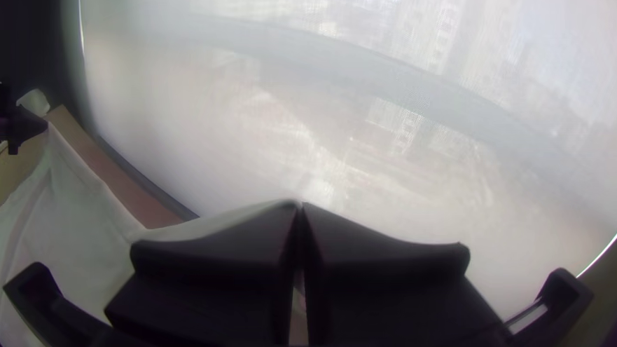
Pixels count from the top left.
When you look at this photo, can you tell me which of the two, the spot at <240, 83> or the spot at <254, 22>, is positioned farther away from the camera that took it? The spot at <240, 83> is further.
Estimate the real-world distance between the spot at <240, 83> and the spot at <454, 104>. Best guess: 34.6 cm.
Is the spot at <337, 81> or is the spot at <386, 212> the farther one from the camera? The spot at <386, 212> is more distant.
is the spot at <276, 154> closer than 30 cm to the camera no
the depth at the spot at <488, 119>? Close to 26.5 cm.
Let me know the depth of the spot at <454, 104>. About 27.8 cm from the camera.
